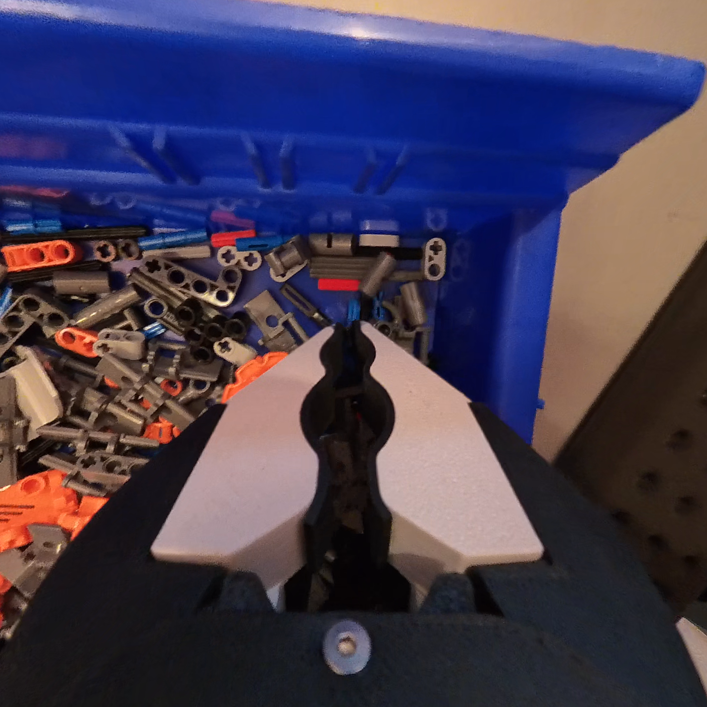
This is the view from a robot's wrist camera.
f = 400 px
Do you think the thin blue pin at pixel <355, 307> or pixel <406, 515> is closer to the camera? Pixel <406, 515>
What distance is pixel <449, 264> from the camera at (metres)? 0.156 metres
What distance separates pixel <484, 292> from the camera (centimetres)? 13.0 centimetres
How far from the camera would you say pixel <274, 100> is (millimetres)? 66 millimetres
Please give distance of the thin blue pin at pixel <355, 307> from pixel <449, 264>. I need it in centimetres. 3.9 centimetres
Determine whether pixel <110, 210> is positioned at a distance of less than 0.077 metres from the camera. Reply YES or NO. NO
